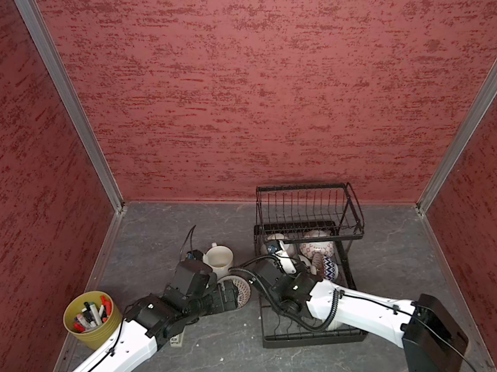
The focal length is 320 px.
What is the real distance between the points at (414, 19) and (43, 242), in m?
1.098
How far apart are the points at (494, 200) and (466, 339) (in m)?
0.598
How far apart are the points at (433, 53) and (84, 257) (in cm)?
119.2
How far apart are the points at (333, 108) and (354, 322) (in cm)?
67.2
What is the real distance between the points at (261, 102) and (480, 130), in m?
0.671
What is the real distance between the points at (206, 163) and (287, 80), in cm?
39.2
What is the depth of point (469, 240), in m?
1.012
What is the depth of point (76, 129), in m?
0.994
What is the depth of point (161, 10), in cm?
77.1
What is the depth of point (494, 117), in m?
0.921
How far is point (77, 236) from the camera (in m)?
1.001
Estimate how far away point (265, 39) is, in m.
0.815
